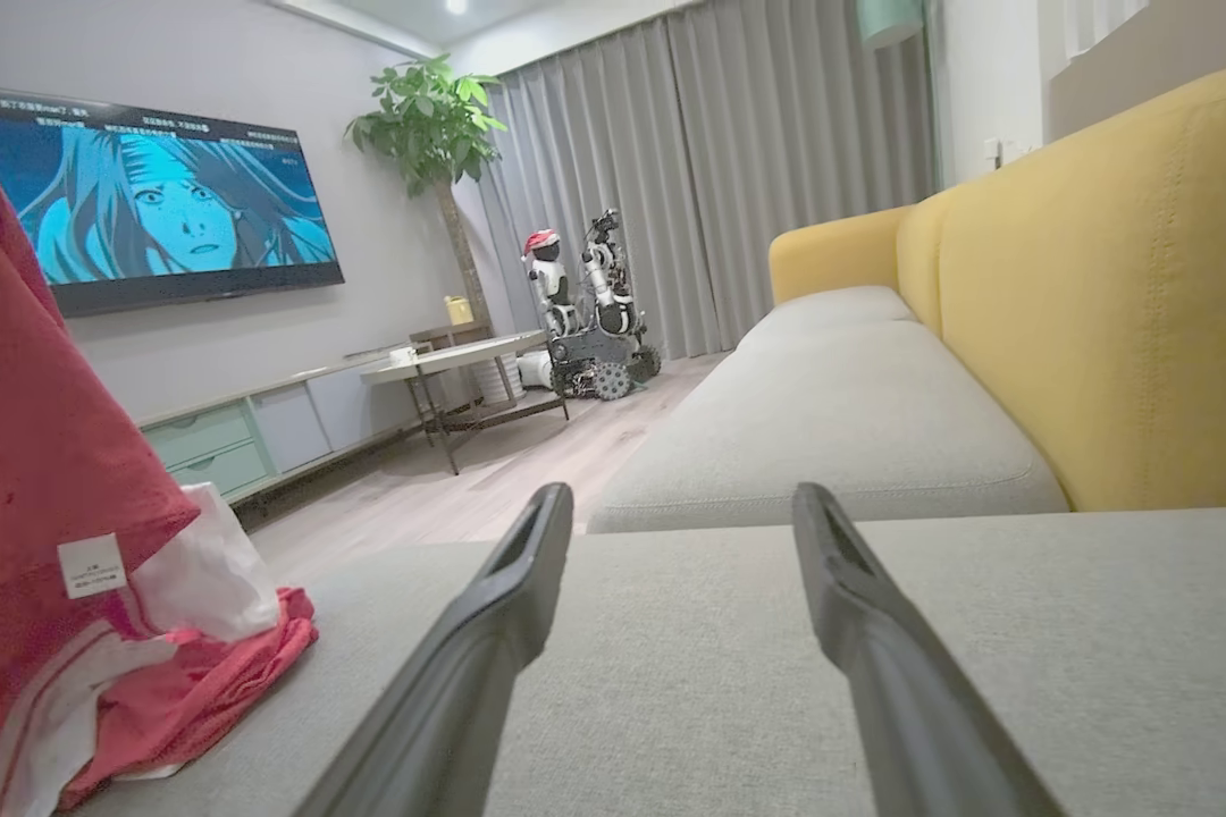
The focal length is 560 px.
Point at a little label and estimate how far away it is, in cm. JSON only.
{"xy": [93, 564], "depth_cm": 31.3}
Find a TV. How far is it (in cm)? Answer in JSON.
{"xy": [165, 204], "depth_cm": 205.7}
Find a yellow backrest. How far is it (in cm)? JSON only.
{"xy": [1139, 284], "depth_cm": 46.4}
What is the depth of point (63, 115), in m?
1.774
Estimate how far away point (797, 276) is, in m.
2.760
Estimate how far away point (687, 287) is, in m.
3.775
